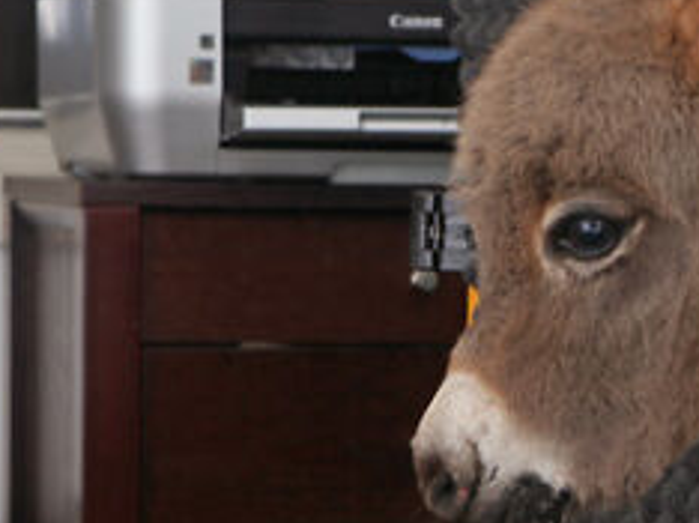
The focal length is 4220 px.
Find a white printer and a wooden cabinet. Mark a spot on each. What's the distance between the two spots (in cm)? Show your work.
White printer: at (249, 40), depth ~ 427.4 cm
Wooden cabinet: at (219, 395), depth ~ 422.9 cm
Offset in the image plane ~ 36.1 cm
Depth offset = 427.4 - 422.9 = 4.5 cm
Total distance = sqrt(offset in the image plane**2 + depth offset**2) = sqrt(36.1**2 + 4.5**2) = 36.4 cm
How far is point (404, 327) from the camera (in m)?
4.309
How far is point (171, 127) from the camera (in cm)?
423.3
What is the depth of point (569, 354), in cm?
282.3
